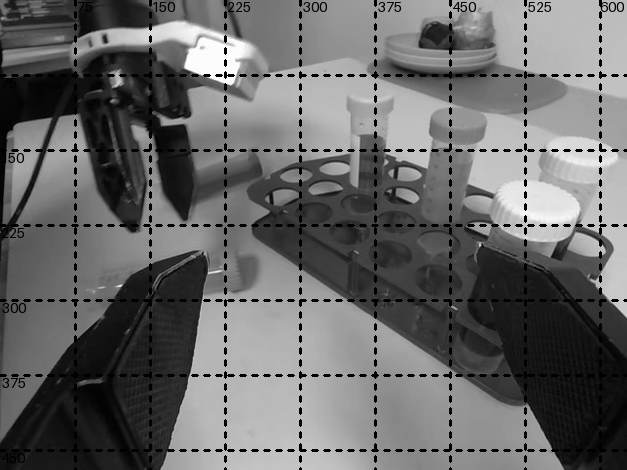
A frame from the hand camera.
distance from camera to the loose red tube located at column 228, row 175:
38.9 cm
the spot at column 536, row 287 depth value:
7.6 cm
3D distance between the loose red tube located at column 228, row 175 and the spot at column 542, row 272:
34.6 cm
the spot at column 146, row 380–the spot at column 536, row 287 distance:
7.5 cm
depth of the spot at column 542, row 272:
7.4 cm
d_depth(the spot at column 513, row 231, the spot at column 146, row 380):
9.8 cm
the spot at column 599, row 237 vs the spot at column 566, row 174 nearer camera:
the spot at column 566, row 174
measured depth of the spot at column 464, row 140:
23.2 cm
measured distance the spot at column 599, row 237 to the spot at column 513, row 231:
14.1 cm
